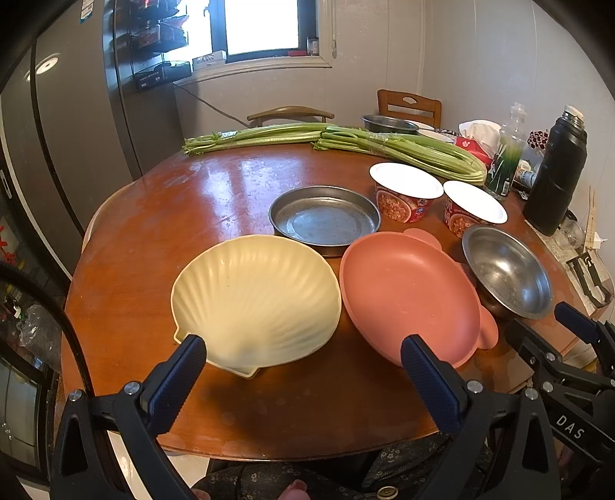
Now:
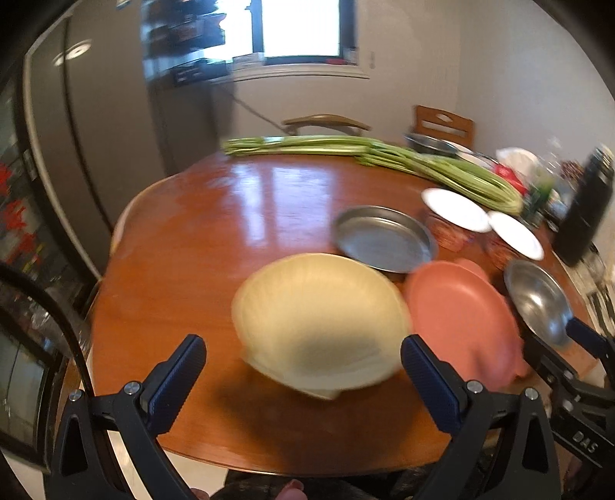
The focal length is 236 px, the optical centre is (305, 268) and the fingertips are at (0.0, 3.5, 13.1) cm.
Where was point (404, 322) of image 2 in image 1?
[339, 295]
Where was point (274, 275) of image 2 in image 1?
[208, 260]
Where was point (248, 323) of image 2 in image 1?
[184, 308]
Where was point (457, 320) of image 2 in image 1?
[407, 292]
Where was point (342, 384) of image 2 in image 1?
[281, 360]
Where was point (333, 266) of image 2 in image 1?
[266, 246]
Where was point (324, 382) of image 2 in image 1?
[264, 360]
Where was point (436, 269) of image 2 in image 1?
[378, 240]
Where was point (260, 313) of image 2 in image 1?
[195, 298]
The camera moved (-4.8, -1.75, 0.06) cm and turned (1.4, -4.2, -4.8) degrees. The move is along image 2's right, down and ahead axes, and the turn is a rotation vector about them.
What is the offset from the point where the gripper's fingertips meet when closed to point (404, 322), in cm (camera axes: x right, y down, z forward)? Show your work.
Same point in image 1: (339, 295)
Lens distortion: too large to triangulate
Depth ≈ 18.9 cm
Right of the camera ≈ 8.6 cm
Down from the camera ≈ 4.7 cm
From the fingertips = (right, down, depth) − fingertips = (8.6, 4.7, 18.9) − (0.0, 3.5, 13.1) = (8.6, 1.2, 5.8) cm
Would the fingertips close on that exact spot? no
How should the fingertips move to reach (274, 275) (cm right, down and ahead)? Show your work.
Same point in image 1: (208, 260)
Lens distortion: too large to triangulate
Depth ≈ 23.2 cm
Right of the camera = (x − centre x) × depth ÷ focal length = (274 − 305) × 23.2 ÷ 236 = -3.0 cm
Down from the camera = (y − centre y) × depth ÷ focal length = (275 − 268) × 23.2 ÷ 236 = 0.7 cm
From the fingertips = (right, down, depth) − fingertips = (-3.0, 0.7, 23.2) − (0.0, 3.5, 13.1) = (-3.0, -2.8, 10.1) cm
Would the fingertips close on that exact spot? no
